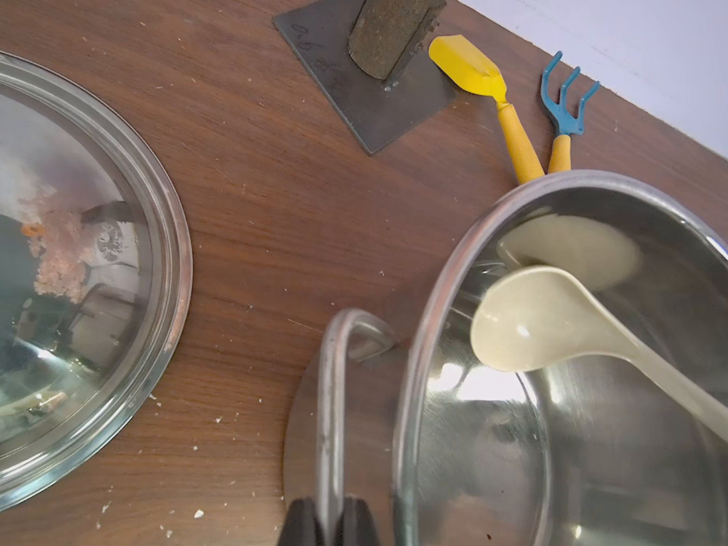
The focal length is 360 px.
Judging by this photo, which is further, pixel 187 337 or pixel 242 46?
pixel 242 46

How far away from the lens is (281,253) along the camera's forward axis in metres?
0.297

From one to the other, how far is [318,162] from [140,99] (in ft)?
0.503

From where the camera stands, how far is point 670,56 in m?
0.585

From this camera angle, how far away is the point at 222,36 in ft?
1.098

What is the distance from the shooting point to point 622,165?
58.4 centimetres

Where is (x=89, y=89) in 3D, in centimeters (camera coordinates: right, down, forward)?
(-20.8, -13.0, 26.0)

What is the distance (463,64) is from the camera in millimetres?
431

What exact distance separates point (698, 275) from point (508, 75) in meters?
0.396

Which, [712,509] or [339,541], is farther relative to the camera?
[712,509]

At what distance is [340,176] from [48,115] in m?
0.229

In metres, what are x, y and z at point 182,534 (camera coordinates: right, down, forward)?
(-0.112, 0.151, 0.207)

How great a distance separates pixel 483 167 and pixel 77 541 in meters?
0.489

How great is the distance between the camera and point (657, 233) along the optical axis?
198mm

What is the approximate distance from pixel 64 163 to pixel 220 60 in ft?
0.533

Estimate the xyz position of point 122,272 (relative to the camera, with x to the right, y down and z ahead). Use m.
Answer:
(-0.164, 0.000, 0.230)

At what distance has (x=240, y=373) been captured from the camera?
25.3cm

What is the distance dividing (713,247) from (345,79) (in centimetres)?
31.7

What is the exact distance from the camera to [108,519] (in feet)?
0.630

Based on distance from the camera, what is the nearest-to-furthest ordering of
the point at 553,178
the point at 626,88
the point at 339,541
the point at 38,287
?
the point at 339,541 → the point at 553,178 → the point at 38,287 → the point at 626,88

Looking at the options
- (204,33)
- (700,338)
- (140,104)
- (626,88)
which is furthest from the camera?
(626,88)

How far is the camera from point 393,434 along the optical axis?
0.364 feet

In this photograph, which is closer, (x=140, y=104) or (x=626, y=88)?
(x=140, y=104)
